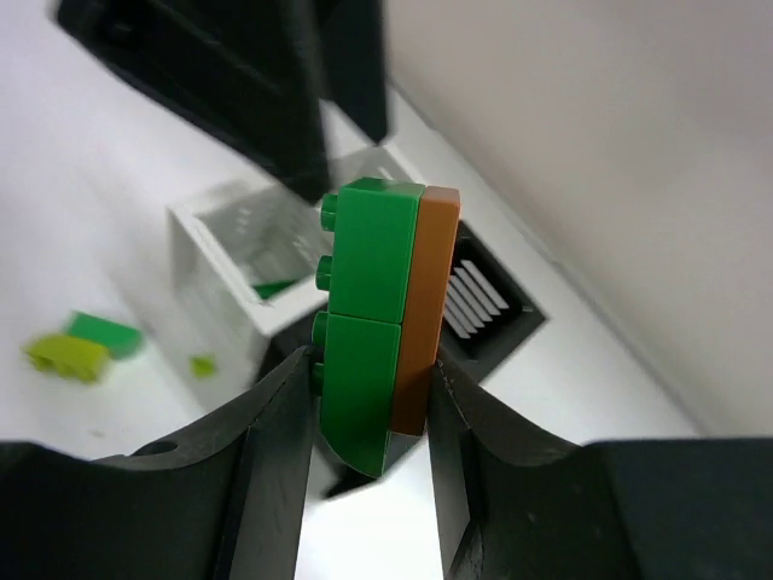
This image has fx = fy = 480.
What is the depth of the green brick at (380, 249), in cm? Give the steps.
Real size ≈ 1.9 cm
Opposite edges: (335, 242), (411, 254)
Size in the image = √((411 - 335)² + (254 - 242)²) = 77 px
Depth = focal length · real size / size in the image = 480 · 1.9 / 77 = 11.8 cm
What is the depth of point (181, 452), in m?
0.070
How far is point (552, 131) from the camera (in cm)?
54.3
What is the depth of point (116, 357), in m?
0.356
